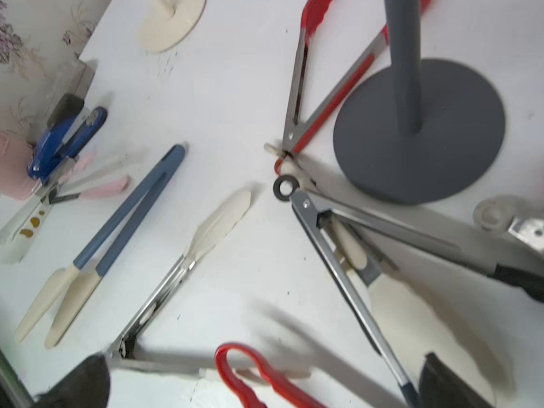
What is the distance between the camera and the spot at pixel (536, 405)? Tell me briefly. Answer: Approximately 209mm.
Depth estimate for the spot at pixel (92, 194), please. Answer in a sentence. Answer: Its depth is about 460mm.
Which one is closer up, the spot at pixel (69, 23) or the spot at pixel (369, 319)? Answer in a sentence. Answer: The spot at pixel (369, 319) is in front.
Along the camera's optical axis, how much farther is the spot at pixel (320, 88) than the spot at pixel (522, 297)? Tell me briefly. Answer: About 128mm further away.
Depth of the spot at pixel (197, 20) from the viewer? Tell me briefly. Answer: Close to 497mm.
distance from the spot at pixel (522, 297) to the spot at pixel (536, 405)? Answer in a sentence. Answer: I get 61mm.
